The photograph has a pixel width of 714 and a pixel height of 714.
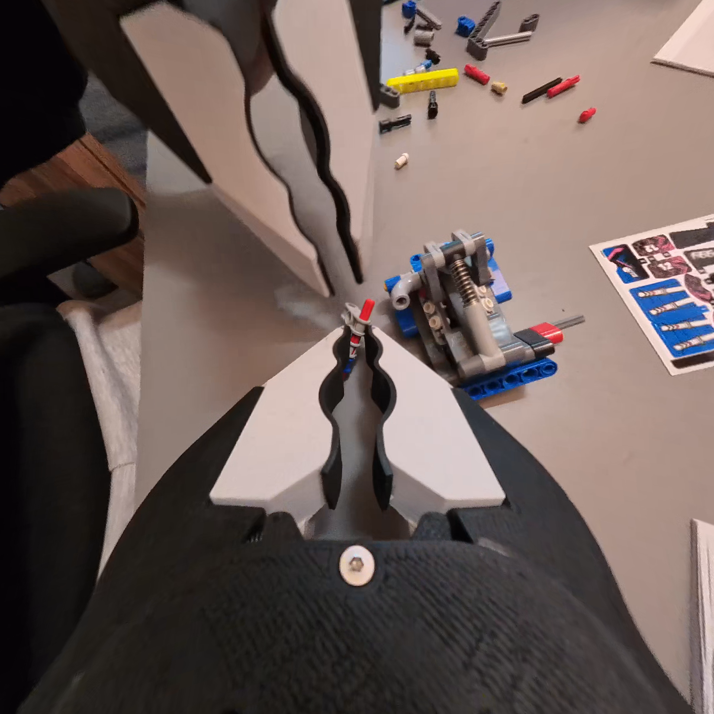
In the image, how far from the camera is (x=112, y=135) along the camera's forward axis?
1515mm

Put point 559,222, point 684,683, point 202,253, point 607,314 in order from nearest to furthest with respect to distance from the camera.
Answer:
1. point 684,683
2. point 607,314
3. point 559,222
4. point 202,253

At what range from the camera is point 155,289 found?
0.20m

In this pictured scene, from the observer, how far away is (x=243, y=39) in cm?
10.9

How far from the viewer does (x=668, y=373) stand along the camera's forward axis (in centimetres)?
14.2

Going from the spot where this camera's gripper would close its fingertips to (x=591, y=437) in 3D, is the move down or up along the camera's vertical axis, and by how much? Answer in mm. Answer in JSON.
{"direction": "down", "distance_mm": 51}

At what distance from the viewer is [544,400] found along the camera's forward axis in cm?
14.6

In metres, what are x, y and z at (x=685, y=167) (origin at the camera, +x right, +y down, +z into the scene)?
(0.198, -0.114, 0.181)

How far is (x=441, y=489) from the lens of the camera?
65 mm

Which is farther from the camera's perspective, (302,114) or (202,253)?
(202,253)

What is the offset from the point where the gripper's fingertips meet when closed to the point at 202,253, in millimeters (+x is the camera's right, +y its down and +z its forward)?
(-108, -58, 56)

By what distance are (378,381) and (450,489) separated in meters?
0.04

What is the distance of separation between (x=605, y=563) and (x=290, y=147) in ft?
0.94

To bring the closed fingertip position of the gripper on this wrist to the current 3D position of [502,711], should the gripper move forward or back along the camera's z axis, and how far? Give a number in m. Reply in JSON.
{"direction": "back", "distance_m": 0.116}

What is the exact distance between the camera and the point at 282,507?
0.212 feet

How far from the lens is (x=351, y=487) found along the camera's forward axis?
143 millimetres

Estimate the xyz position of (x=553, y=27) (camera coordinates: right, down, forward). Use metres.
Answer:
(0.160, -0.268, 0.244)

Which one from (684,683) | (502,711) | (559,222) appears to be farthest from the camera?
(559,222)

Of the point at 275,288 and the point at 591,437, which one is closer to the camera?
the point at 591,437

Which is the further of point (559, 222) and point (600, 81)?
point (600, 81)

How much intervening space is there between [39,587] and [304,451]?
0.21 metres

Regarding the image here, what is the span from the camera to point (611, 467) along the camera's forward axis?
132 mm

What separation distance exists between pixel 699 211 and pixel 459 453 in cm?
22.1

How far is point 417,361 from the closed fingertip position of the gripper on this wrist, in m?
0.05

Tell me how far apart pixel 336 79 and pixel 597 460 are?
18.4 cm

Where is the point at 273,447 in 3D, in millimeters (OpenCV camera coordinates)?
(-21, 22, 75)

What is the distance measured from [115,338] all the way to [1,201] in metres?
0.67
